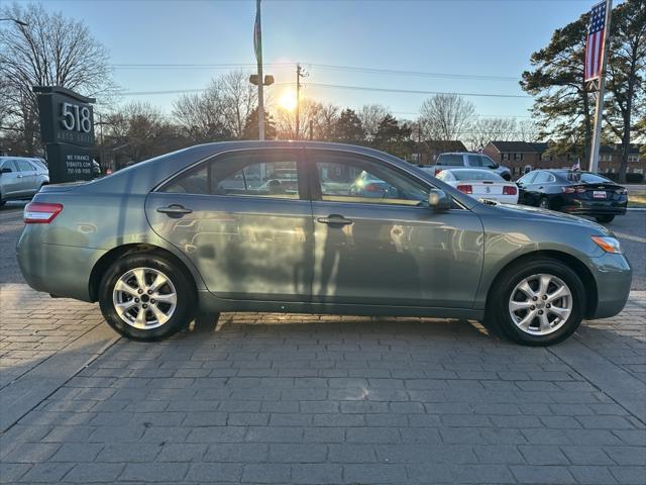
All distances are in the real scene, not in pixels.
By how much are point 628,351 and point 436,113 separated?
69941 mm

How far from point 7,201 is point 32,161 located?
1.78m

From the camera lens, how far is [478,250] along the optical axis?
3.74 meters

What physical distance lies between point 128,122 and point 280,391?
61711 millimetres

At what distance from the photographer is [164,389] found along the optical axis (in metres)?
3.10

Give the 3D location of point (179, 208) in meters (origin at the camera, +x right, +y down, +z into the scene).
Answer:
(-1.22, -0.29, 3.78)

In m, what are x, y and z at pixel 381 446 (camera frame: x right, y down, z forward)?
(0.33, 1.14, 2.49)

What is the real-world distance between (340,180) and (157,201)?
1.58 metres

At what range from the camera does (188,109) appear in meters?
55.3

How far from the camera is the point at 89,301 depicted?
13.1 feet

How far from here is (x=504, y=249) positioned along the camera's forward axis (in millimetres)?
3748

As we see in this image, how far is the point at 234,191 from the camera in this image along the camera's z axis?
3883mm

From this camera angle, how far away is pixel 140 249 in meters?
3.88

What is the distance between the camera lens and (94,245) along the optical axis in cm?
381

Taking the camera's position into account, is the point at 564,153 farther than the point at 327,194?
Yes

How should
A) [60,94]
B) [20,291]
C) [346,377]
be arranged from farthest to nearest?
[60,94] > [20,291] > [346,377]

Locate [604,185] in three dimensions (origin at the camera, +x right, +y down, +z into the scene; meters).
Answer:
(7.47, -1.52, 11.81)

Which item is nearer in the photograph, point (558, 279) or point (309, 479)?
point (309, 479)

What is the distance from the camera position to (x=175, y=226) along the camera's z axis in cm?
376

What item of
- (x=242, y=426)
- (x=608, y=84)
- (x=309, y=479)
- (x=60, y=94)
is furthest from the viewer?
(x=608, y=84)

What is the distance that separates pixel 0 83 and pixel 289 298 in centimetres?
4774

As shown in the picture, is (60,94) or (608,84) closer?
(60,94)

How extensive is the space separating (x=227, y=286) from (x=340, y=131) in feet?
204
